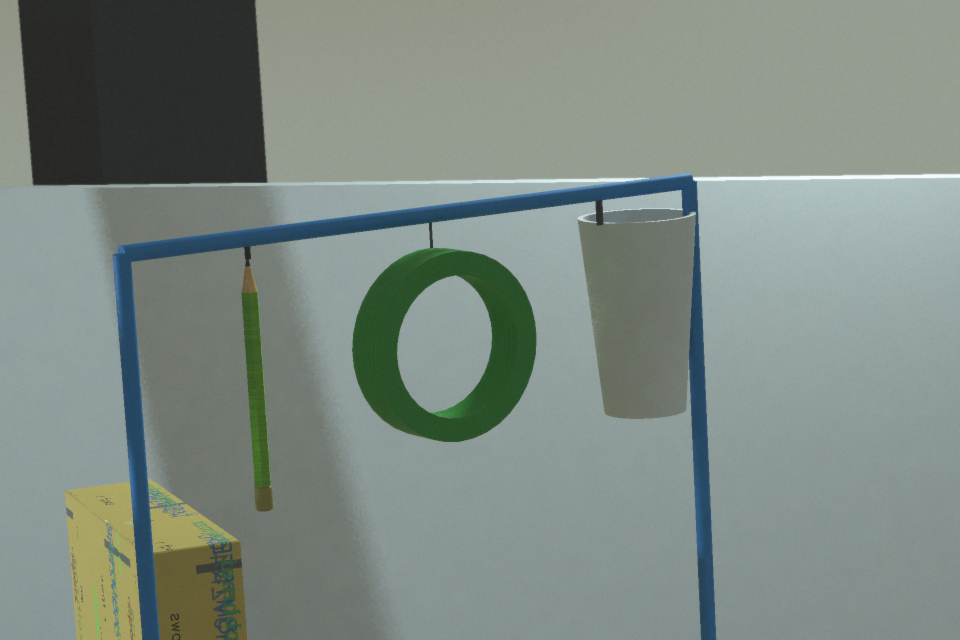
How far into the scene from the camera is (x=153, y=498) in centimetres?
159.4

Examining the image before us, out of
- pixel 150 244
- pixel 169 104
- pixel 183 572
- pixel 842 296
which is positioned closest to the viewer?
pixel 150 244

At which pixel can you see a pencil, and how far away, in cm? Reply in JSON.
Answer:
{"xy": [256, 392], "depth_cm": 136.4}

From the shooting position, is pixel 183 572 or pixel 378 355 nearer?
pixel 378 355

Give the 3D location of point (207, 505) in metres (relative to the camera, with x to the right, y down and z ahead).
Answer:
(-0.220, 0.150, 2.152)

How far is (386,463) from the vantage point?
2085mm

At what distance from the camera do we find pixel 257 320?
1.360 metres

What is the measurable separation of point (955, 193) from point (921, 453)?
0.625 feet

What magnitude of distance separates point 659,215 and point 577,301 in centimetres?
47.8

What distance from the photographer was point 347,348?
6.827 feet

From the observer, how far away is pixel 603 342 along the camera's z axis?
149.7cm

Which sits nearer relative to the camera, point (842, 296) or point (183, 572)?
point (183, 572)

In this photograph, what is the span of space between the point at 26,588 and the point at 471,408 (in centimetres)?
90.8

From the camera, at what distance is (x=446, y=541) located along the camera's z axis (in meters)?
2.076

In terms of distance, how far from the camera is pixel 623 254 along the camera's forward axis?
1474mm

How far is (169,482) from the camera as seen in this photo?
7.092 feet

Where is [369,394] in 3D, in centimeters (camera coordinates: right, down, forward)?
(-5.8, 3.9, 139.6)

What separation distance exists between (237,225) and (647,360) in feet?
2.238
